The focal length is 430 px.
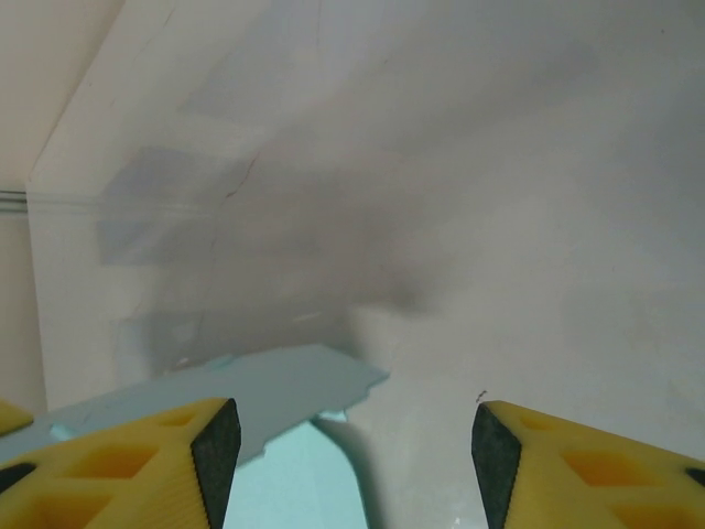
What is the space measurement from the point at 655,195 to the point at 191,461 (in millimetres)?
140

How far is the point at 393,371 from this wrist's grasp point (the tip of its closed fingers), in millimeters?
109

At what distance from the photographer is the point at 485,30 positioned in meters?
0.16

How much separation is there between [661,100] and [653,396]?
88mm

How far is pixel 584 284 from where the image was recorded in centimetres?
14.2

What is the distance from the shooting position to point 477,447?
91 mm

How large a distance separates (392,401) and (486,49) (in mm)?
153

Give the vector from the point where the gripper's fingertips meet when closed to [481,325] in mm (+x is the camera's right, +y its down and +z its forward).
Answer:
(50, -10, 74)

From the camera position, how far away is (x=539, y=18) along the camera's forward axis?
0.15m

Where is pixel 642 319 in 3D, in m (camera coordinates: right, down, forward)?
(0.089, 0.017, 0.131)

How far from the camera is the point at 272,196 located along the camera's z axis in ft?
0.84

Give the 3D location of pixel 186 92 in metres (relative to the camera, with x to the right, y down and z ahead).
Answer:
(-0.124, -0.131, 0.326)

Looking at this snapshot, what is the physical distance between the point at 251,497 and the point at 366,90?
0.26 meters

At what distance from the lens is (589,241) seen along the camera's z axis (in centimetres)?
14.0

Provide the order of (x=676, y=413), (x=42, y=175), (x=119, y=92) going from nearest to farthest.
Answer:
1. (x=676, y=413)
2. (x=119, y=92)
3. (x=42, y=175)

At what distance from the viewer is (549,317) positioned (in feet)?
0.49

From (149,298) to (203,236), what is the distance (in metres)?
0.12

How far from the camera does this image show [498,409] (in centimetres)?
8.4

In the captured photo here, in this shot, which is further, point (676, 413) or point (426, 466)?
point (426, 466)

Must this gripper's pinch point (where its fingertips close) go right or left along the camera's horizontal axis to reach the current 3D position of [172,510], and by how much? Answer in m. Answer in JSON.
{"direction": "left", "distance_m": 0.027}

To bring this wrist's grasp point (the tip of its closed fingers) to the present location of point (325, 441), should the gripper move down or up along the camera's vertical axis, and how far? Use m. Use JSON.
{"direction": "down", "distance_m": 0.062}

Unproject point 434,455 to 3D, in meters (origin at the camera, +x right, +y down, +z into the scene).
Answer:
(0.036, 0.083, 0.186)

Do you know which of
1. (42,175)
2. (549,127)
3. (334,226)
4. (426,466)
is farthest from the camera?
(42,175)

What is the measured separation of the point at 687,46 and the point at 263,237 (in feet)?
0.69

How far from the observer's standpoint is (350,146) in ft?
0.69

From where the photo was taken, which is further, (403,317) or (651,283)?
(403,317)

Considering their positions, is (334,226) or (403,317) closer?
(403,317)
